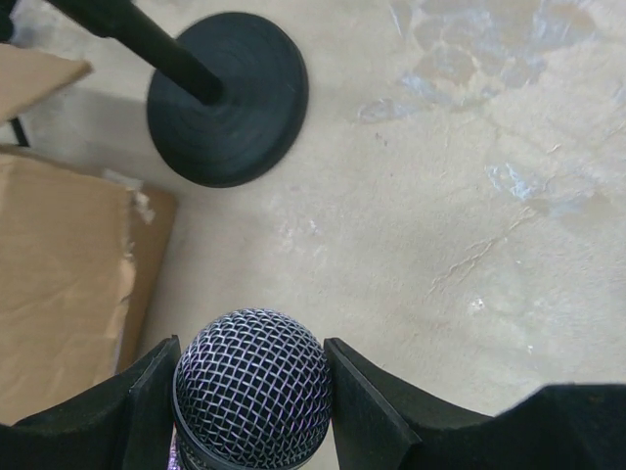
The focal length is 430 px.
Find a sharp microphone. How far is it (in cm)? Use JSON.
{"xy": [253, 382], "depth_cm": 9.6}
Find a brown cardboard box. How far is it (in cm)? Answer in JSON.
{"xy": [71, 234], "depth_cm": 18.0}
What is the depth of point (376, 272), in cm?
23.3
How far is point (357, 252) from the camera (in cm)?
23.7
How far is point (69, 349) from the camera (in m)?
0.187
